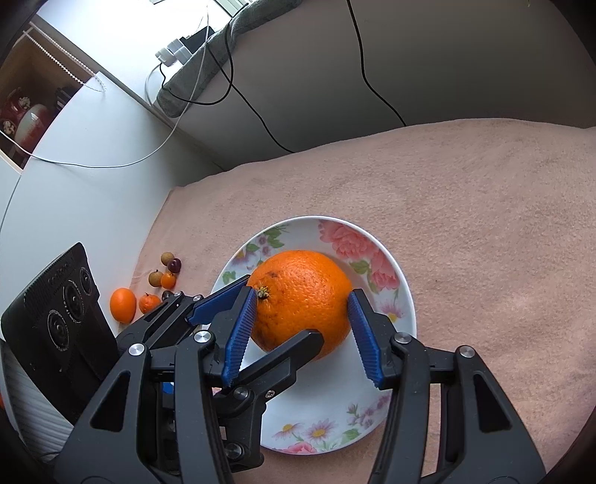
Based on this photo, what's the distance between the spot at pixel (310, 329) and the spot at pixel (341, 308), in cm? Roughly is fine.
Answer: 2 cm.
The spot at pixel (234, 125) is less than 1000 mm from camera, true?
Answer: Yes.
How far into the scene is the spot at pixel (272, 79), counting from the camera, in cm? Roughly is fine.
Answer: 31 cm.
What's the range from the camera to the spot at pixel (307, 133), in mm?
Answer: 404 mm.
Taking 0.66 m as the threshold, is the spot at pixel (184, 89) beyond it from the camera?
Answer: No.
